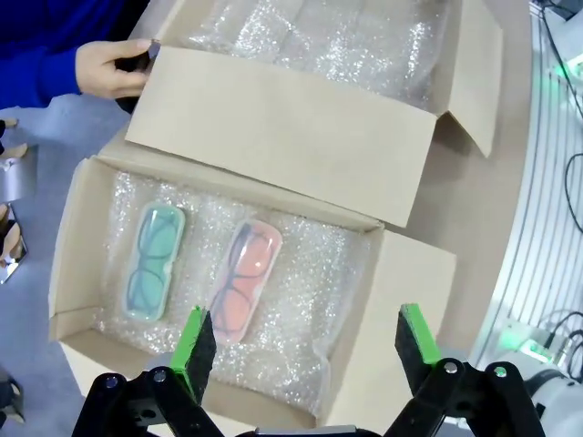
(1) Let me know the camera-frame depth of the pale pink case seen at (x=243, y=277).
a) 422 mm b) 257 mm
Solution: a)
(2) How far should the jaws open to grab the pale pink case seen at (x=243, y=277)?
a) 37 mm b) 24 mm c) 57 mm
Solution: c)
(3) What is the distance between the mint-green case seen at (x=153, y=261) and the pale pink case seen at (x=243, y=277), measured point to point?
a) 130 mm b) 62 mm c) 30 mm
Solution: a)
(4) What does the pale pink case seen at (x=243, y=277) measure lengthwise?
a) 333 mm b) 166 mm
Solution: b)
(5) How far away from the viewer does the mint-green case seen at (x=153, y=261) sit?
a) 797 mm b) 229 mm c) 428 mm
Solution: c)
